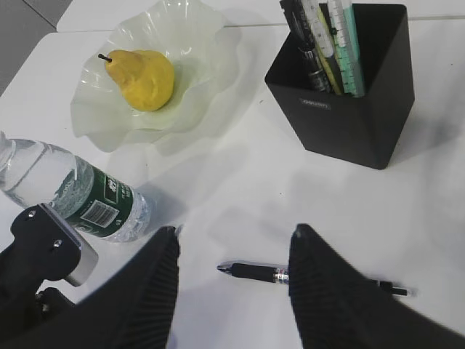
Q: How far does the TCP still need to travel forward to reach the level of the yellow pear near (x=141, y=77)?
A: 316 mm
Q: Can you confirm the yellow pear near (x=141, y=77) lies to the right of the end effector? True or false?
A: false
